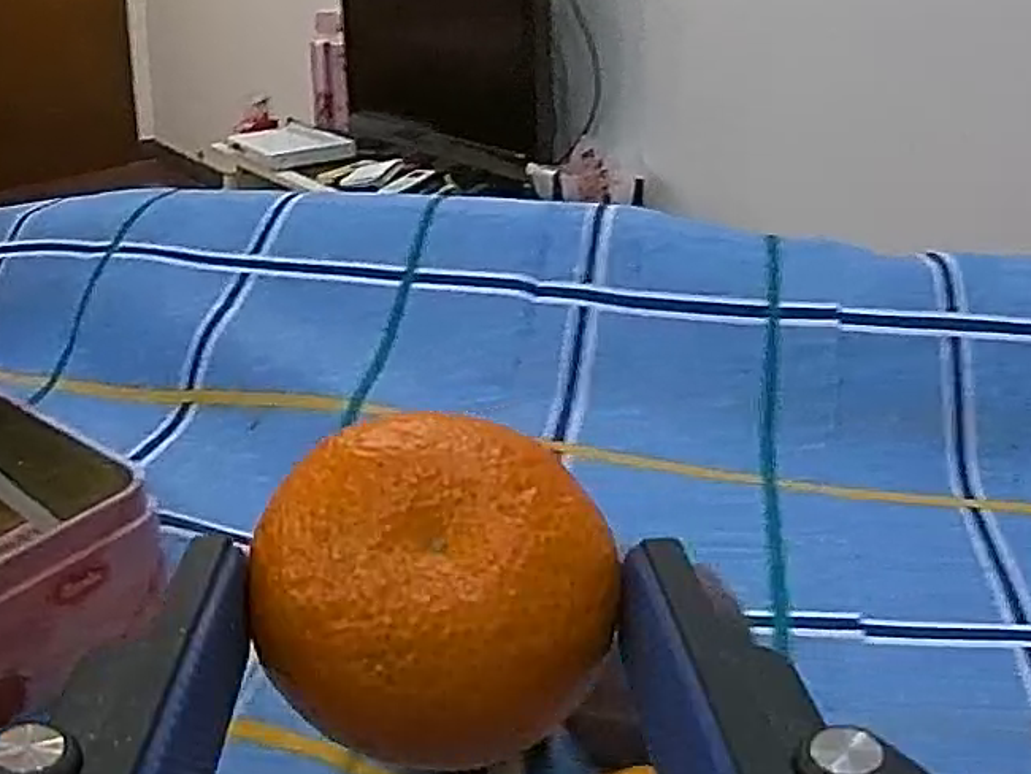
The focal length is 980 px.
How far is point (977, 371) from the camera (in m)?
0.335
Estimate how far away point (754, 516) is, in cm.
30.7
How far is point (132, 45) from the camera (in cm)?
436.6
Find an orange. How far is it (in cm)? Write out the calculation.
Position in the image: (430, 560)
Edges: (249, 592), (617, 592)
Apparent size = 617 - 249 = 368 px
True size ≈ 4.4 cm
Distance = focal length * true size / apparent size = 980 * 4.4 / 368 = 11.7 cm
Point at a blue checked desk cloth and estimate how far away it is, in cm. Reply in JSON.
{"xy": [896, 446], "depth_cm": 33.3}
